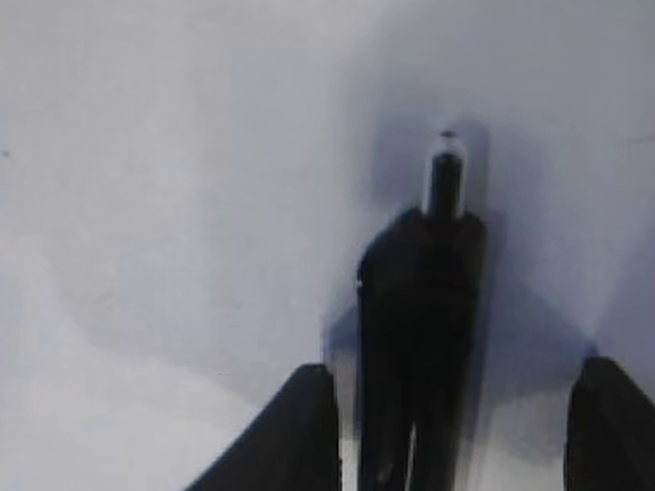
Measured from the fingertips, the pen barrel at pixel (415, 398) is 1.3cm away.
